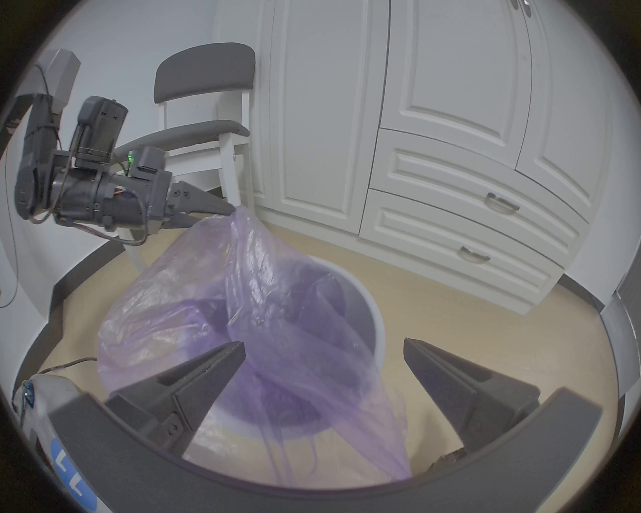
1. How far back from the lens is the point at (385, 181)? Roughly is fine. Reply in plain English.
The camera sees the point at (385, 181) at a depth of 48cm.
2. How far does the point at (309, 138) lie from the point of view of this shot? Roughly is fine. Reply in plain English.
The point at (309, 138) appears at a camera distance of 51cm.
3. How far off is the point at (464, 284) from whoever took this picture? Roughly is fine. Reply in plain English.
The photo places the point at (464, 284) at a depth of 52cm.
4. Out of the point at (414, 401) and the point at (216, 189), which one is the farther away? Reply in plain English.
Out of the point at (414, 401) and the point at (216, 189), the one further from the camera is the point at (216, 189).
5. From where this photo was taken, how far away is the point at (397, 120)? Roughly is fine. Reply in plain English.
As far as I can tell, the point at (397, 120) is 37cm from the camera.
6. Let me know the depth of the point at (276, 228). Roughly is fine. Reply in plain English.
The distance between the lens and the point at (276, 228) is 80cm.
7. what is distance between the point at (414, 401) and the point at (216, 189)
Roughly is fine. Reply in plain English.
distance from the point at (414, 401) to the point at (216, 189) is roughly 137cm
